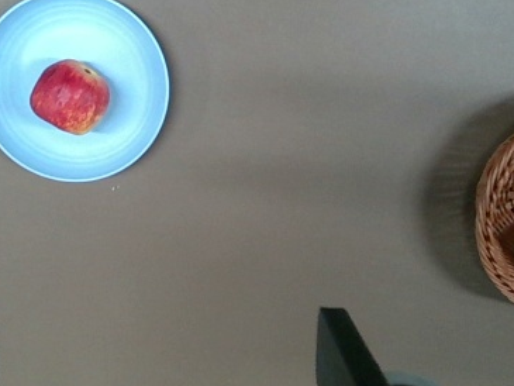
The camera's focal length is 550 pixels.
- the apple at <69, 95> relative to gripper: 4 in to the left / 3 in up / 14 in forward
